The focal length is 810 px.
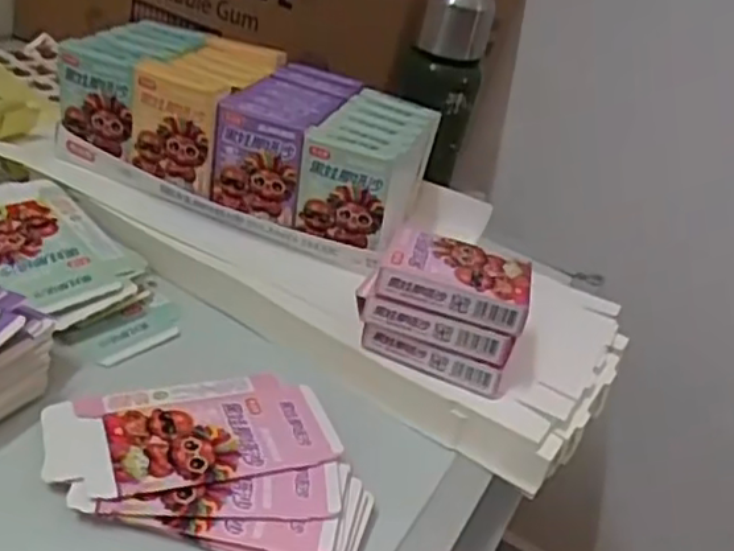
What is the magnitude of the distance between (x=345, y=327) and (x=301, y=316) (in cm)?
3.0

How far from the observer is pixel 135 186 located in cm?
64.1

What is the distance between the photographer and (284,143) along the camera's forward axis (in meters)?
0.59

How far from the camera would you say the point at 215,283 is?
57.6cm

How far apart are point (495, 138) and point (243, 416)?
0.65 m

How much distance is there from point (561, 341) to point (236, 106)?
319 mm

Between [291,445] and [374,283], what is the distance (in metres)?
0.11

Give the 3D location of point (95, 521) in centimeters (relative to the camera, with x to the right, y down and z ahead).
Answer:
(-13.2, 11.9, 39.1)

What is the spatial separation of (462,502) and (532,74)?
0.55m

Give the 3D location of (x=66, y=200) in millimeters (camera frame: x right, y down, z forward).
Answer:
(-225, -56, 606)

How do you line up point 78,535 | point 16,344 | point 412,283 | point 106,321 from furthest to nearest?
point 106,321, point 412,283, point 16,344, point 78,535

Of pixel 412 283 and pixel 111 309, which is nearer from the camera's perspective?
pixel 412 283

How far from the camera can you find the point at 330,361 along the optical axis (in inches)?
21.09

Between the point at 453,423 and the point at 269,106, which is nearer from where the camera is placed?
the point at 453,423

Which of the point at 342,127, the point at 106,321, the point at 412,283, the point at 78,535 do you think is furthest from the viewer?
the point at 342,127

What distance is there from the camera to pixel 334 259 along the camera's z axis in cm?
61.4

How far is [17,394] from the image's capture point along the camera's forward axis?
44.0 centimetres

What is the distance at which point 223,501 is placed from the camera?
1.317ft

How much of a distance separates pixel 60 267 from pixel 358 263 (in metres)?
0.21

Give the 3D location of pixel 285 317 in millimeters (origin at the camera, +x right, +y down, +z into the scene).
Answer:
(-55, 29, 549)

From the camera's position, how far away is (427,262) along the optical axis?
0.50 m

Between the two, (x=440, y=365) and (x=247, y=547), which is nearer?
(x=247, y=547)

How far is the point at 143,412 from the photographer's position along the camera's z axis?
44.4 centimetres
